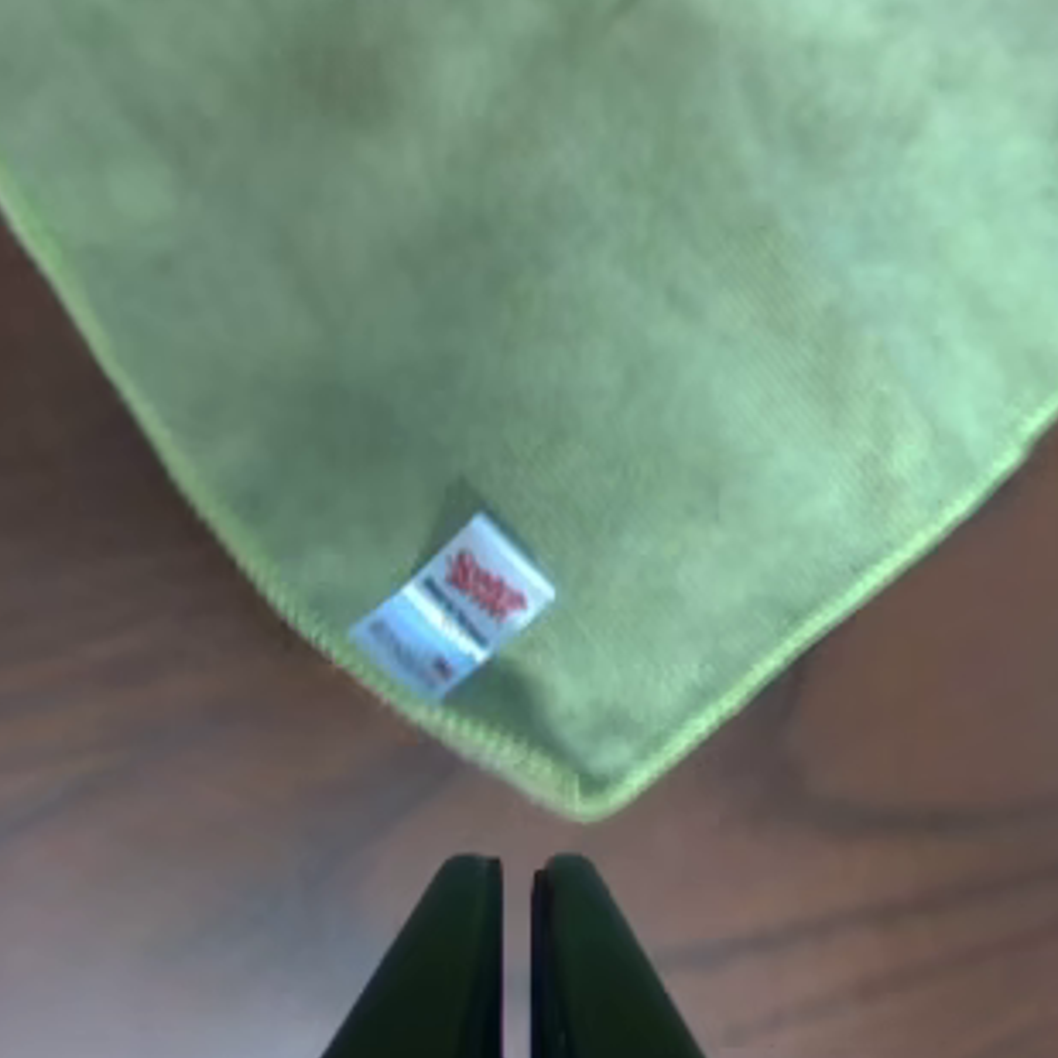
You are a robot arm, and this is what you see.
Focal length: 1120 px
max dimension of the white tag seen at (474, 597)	34mm.
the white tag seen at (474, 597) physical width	20mm.
